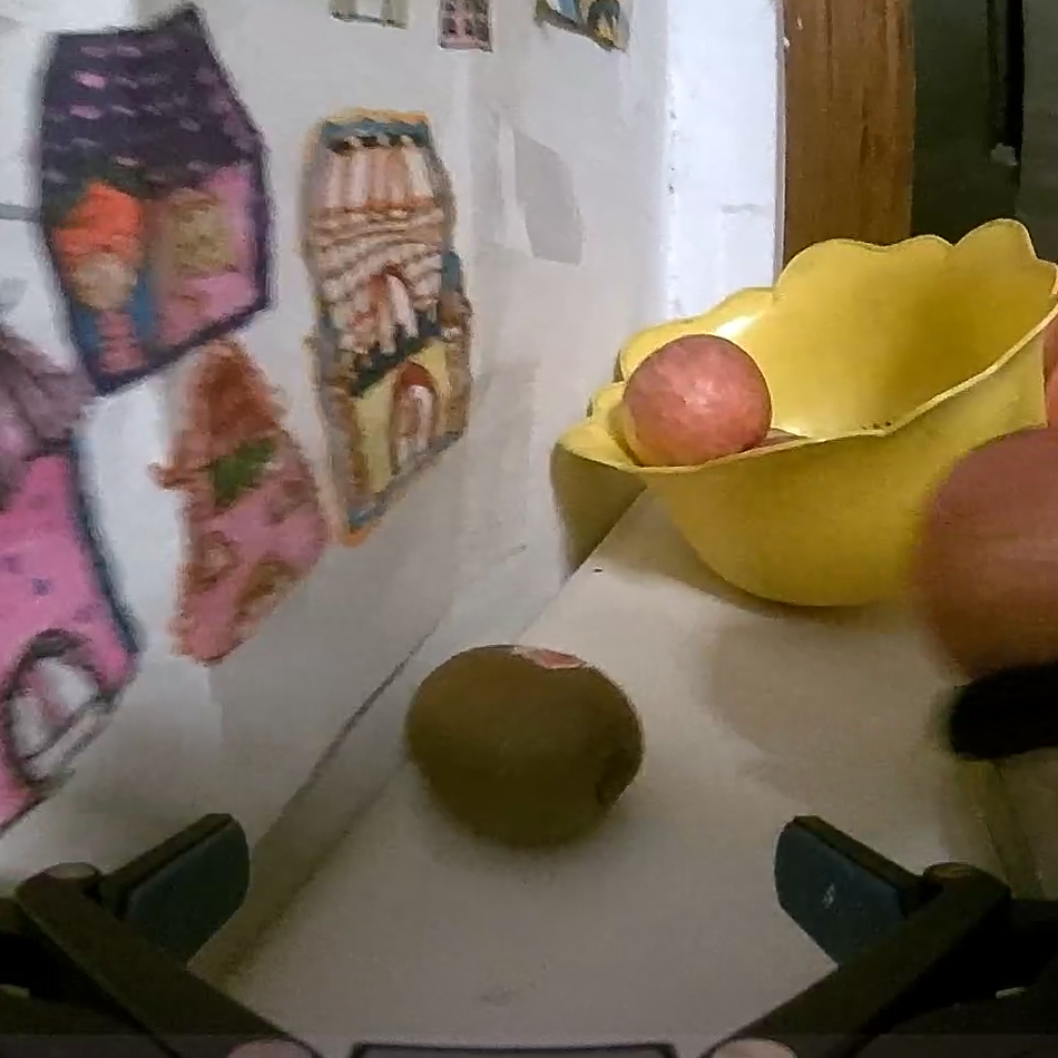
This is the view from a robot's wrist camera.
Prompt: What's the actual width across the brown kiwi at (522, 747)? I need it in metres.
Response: Approx. 0.061 metres.

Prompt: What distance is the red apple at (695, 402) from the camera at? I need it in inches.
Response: Approx. 12.2 inches.

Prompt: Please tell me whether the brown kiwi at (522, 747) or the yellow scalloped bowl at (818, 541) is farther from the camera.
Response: The yellow scalloped bowl.

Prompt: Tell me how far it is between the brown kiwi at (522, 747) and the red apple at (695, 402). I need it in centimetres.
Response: Approx. 17.1 centimetres.

